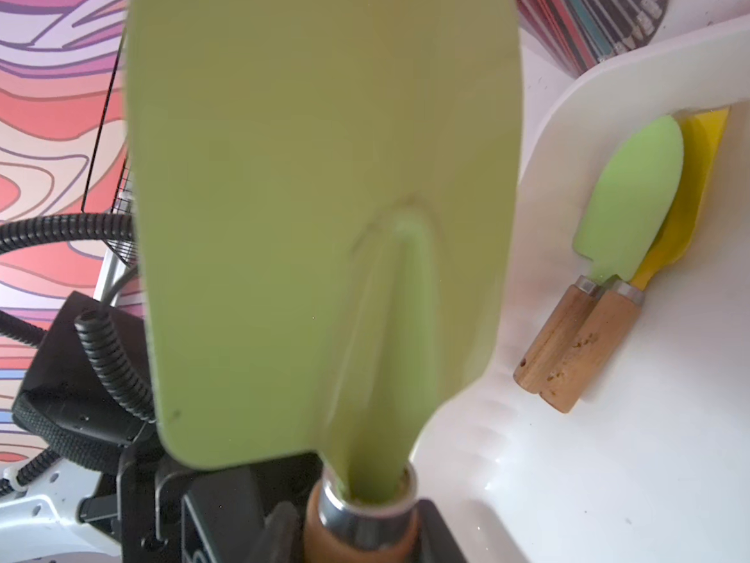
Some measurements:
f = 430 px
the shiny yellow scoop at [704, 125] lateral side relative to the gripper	right
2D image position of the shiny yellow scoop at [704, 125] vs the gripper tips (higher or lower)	higher
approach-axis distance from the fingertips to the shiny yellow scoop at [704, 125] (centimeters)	20.3
